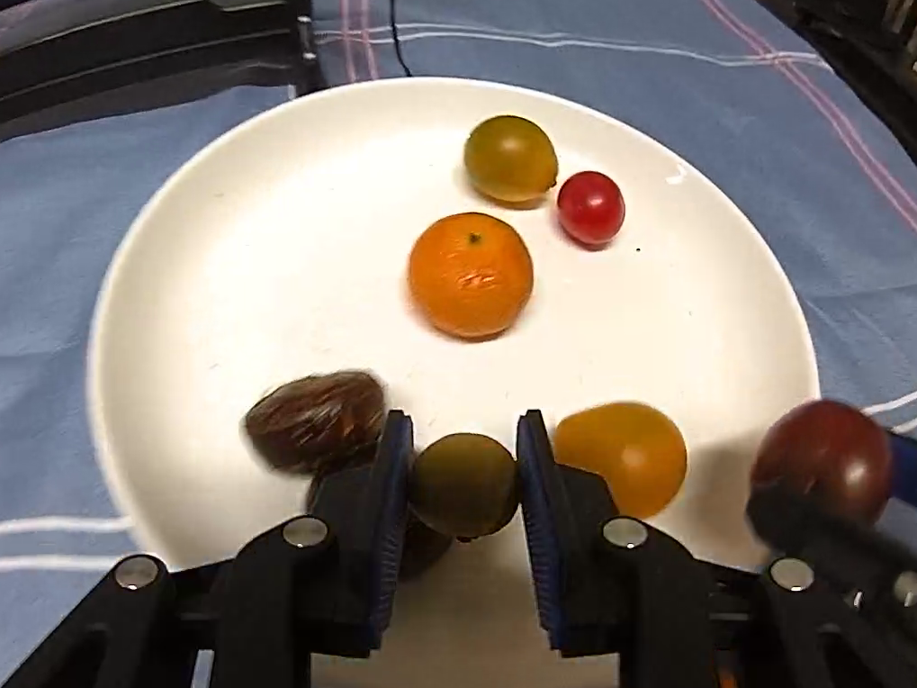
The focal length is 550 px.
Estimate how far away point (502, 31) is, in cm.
36.2
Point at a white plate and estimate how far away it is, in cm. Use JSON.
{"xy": [218, 277], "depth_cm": 19.6}
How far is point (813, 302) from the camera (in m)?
0.237
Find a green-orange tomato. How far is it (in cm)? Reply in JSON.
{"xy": [510, 158], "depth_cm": 22.2}
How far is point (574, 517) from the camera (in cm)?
8.6
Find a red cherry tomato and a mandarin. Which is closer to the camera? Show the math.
Red cherry tomato: at (591, 207), depth ~ 21.8 cm
Mandarin: at (470, 275), depth ~ 18.0 cm
Depths: 18.0 < 21.8
Answer: mandarin
